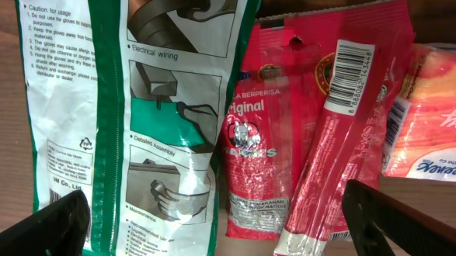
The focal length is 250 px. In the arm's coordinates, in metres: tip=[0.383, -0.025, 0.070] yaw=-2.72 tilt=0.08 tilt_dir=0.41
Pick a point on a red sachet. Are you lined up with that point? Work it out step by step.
Red sachet: pixel (254, 155)
Where the gripper would land: (215, 152)
Offset right in the picture ≈ 0.022 m
Offset up in the picture ≈ -0.010 m
Picture right, in the arm's axes = (cos(yaw), sin(yaw)) = (cos(-2.72), sin(-2.72)) = (-0.912, -0.409)
Picture up, in the arm's axes = (-sin(yaw), cos(yaw)) = (0.409, -0.912)
Move = offset right × picture right + offset up × picture up = 0.022 × (-0.912, -0.409) + (-0.010) × (0.409, -0.912) = (-0.024, 0.000) m
Target = tip + move = (0.383, -0.025) + (-0.024, 0.000) = (0.359, -0.025) m
Distance to move = √((-0.024)² + 0.000²) = 0.024 m
Lined up (within 0.02 m)? 0.024 ≥ 0.02, so no
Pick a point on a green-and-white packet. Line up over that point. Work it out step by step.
Green-and-white packet: pixel (157, 93)
Where the gripper would land: (215, 152)
Offset right in the picture ≈ -0.029 m
Offset up in the picture ≈ 0.031 m
Picture right, in the arm's axes = (cos(yaw), sin(yaw)) = (cos(-2.72), sin(-2.72)) = (-0.912, -0.409)
Picture up, in the arm's axes = (-sin(yaw), cos(yaw)) = (0.409, -0.912)
Move = offset right × picture right + offset up × picture up = -0.029 × (-0.912, -0.409) + 0.031 × (0.409, -0.912) = (0.039, -0.016) m
Target = tip + move = (0.383, -0.025) + (0.039, -0.016) = (0.422, -0.041) m
Distance to move = √(0.039² + (-0.016)²) = 0.042 m
Lined up to begin with (within 0.02 m)? 0.042 ≥ 0.02, so no
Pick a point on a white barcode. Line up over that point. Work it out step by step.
White barcode: pixel (351, 74)
Where the gripper would land: (215, 152)
Offset right in the picture ≈ 0.062 m
Offset up in the picture ≈ 0.041 m
Picture right, in the arm's axes = (cos(yaw), sin(yaw)) = (cos(-2.72), sin(-2.72)) = (-0.912, -0.409)
Picture up, in the arm's axes = (-sin(yaw), cos(yaw)) = (0.409, -0.912)
Move = offset right × picture right + offset up × picture up = 0.062 × (-0.912, -0.409) + 0.041 × (0.409, -0.912) = (-0.040, -0.063) m
Target = tip + move = (0.383, -0.025) + (-0.040, -0.063) = (0.343, -0.088) m
Distance to move = √((-0.040)² + (-0.063)²) = 0.075 m
Lined up to begin with (within 0.02 m)? 0.075 ≥ 0.02, so no
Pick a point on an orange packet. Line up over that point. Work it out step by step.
Orange packet: pixel (425, 116)
Where the gripper would land: (215, 152)
Offset right in the picture ≈ 0.107 m
Offset up in the picture ≈ 0.018 m
Picture right, in the arm's axes = (cos(yaw), sin(yaw)) = (cos(-2.72), sin(-2.72)) = (-0.912, -0.409)
Picture up, in the arm's axes = (-sin(yaw), cos(yaw)) = (0.409, -0.912)
Move = offset right × picture right + offset up × picture up = 0.107 × (-0.912, -0.409) + 0.018 × (0.409, -0.912) = (-0.090, -0.060) m
Target = tip + move = (0.383, -0.025) + (-0.090, -0.060) = (0.293, -0.085) m
Distance to move = √((-0.090)² + (-0.060)²) = 0.108 m
Lined up to begin with (within 0.02 m)? 0.108 ≥ 0.02, so no
